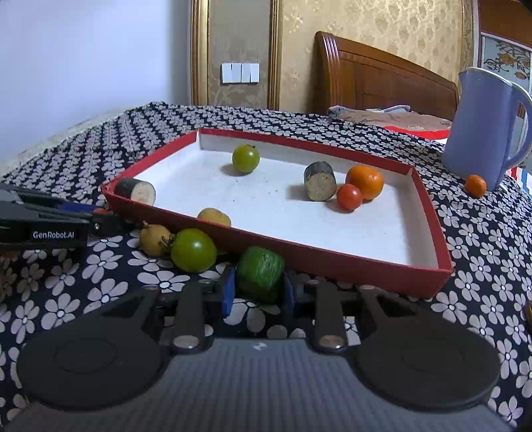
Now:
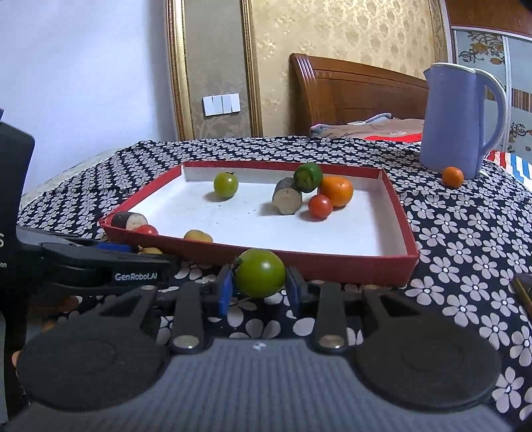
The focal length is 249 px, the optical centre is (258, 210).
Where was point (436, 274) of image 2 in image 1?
[460, 290]
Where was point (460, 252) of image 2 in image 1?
[481, 269]
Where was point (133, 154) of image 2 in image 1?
[143, 114]
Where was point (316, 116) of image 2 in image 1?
[335, 97]
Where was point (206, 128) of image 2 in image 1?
[222, 95]
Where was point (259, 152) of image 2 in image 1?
[279, 126]
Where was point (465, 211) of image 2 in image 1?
[486, 225]
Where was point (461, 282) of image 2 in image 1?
[481, 302]
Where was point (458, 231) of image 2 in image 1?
[480, 245]
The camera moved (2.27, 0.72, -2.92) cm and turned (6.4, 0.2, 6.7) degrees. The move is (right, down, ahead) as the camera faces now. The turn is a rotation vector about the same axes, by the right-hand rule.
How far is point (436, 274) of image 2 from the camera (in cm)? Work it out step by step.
Match in image 1: (460, 290)
Lens distortion: too large to triangulate
Depth ≈ 17.7 cm
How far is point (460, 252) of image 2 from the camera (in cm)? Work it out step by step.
Match in image 1: (481, 269)
Lens distortion: too large to triangulate
Depth ≈ 19.6 cm
